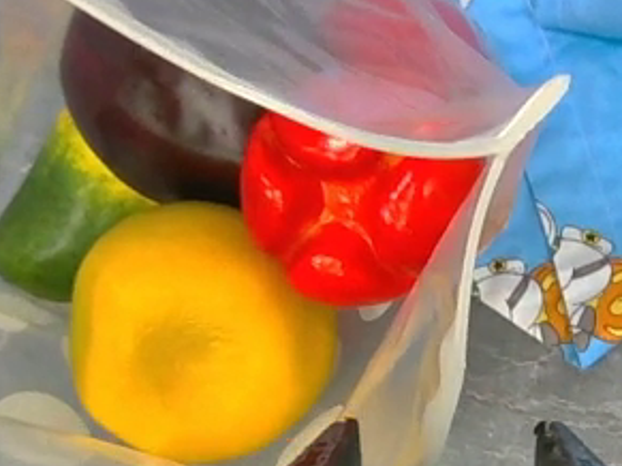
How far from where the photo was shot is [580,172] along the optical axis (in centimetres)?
32.3

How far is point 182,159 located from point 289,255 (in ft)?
0.167

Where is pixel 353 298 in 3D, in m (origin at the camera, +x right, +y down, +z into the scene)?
(0.011, 0.017, 0.213)

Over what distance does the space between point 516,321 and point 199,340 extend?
0.464 ft

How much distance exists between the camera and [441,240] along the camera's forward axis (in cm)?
19.2

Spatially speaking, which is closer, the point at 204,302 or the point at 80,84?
the point at 204,302

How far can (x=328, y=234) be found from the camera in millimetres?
207

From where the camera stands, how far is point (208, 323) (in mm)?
226

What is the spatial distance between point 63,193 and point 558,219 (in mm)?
185

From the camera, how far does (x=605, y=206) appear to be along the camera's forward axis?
31.6 cm

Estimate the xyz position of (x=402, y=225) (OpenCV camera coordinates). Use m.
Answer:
(0.022, -0.002, 0.199)

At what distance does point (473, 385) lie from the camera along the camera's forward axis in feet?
1.044

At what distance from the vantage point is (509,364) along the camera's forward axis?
31.5 centimetres

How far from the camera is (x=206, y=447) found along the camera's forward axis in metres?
0.230

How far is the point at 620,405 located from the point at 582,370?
19 millimetres

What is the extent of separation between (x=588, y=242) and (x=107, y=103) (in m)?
0.178

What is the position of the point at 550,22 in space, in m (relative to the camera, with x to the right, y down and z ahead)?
(0.097, -0.085, 0.337)

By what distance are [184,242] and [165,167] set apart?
0.096ft

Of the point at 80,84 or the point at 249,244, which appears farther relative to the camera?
the point at 80,84

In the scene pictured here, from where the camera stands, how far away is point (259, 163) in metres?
0.211
